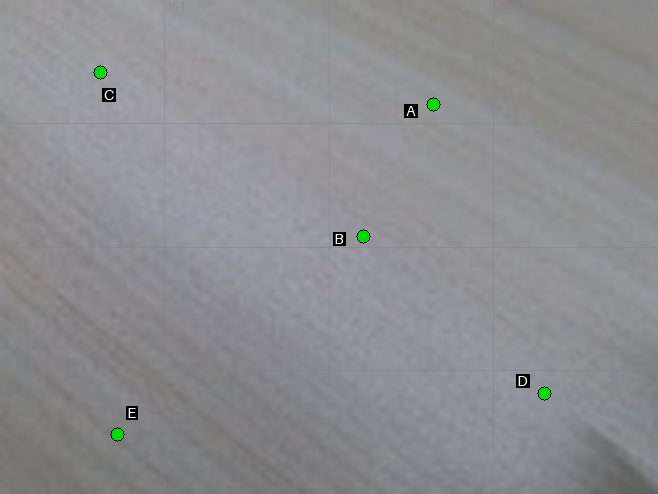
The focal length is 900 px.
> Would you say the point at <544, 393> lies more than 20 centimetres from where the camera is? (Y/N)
N
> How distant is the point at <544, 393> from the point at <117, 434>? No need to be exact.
About 5 centimetres
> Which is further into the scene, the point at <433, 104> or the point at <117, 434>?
The point at <433, 104>
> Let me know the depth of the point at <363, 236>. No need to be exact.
About 12 centimetres
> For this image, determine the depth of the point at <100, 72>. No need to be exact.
About 12 centimetres
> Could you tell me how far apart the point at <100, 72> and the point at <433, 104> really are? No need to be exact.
About 5 centimetres
